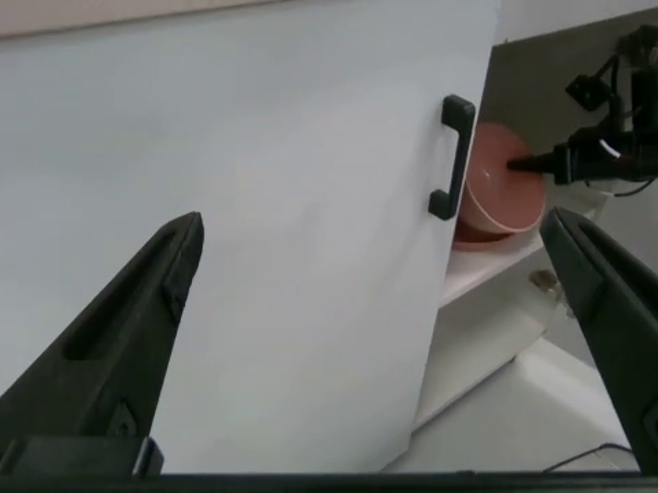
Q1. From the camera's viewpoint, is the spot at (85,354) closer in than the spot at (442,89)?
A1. yes

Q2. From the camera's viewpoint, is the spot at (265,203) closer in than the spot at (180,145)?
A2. no

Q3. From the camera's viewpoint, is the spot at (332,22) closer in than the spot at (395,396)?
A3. yes

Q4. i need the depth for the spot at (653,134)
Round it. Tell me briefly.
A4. Close to 48 centimeters.

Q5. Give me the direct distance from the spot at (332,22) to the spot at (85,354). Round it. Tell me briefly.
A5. ~18 centimeters

